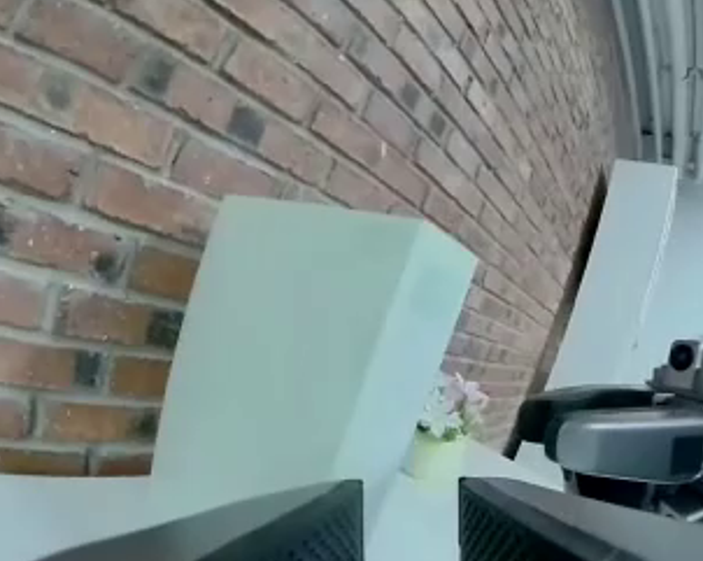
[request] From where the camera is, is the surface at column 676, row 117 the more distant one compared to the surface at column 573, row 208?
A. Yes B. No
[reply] A. Yes
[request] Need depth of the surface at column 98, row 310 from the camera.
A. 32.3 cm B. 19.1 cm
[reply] A. 32.3 cm
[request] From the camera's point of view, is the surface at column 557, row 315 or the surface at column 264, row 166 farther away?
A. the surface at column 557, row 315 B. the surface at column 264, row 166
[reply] A. the surface at column 557, row 315
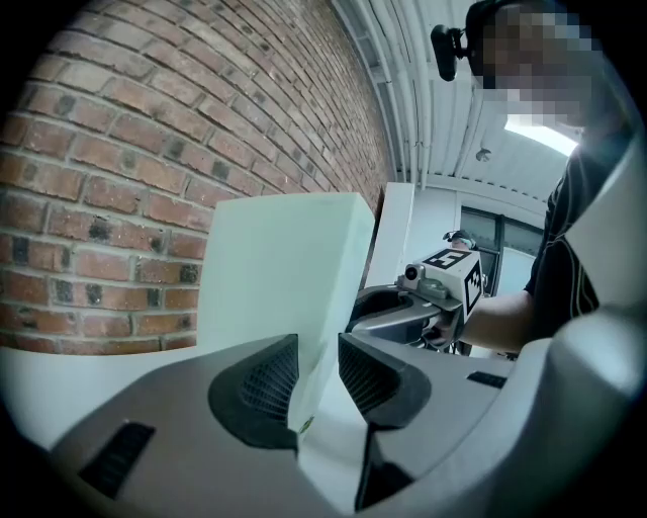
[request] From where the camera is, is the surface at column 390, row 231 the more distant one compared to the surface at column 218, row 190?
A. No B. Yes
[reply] B. Yes
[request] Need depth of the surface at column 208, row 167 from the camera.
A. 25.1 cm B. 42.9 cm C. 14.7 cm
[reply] A. 25.1 cm
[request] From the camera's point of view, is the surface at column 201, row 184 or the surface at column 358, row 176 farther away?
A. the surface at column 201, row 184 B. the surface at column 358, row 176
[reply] B. the surface at column 358, row 176
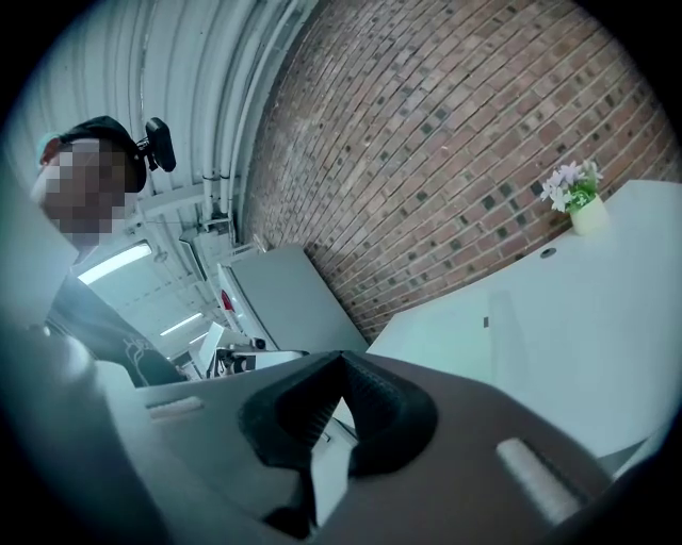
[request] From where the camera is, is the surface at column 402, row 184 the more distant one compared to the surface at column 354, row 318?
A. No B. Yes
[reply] A. No
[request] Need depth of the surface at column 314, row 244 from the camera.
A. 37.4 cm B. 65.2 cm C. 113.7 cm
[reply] C. 113.7 cm
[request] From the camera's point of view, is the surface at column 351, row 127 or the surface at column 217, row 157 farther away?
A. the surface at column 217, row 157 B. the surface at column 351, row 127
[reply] A. the surface at column 217, row 157
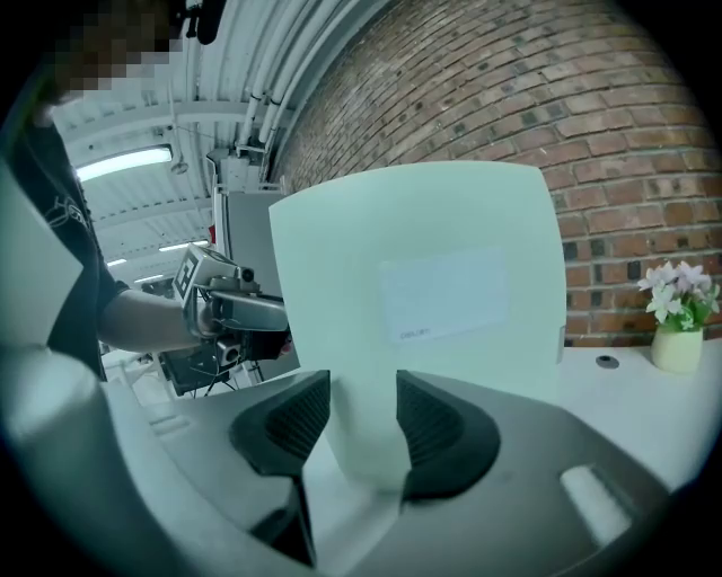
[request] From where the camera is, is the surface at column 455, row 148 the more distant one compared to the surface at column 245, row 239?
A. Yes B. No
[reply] B. No
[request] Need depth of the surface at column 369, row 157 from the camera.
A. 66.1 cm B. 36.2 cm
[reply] A. 66.1 cm
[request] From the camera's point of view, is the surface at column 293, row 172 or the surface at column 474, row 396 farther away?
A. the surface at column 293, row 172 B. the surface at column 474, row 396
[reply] A. the surface at column 293, row 172
